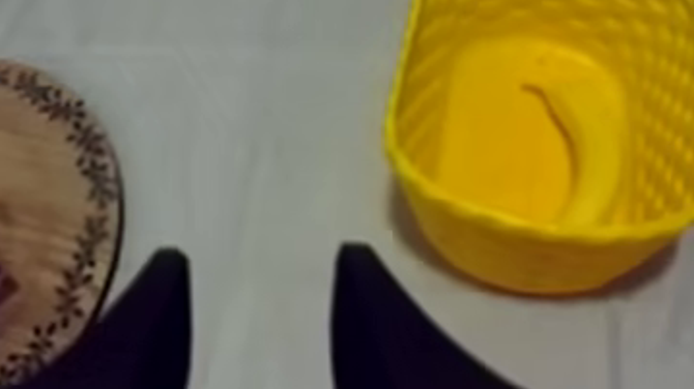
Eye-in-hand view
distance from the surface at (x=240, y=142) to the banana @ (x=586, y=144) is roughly 228 millimeters
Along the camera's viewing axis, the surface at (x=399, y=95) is 386 millimeters out.
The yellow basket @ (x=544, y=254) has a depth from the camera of 360 millimeters.
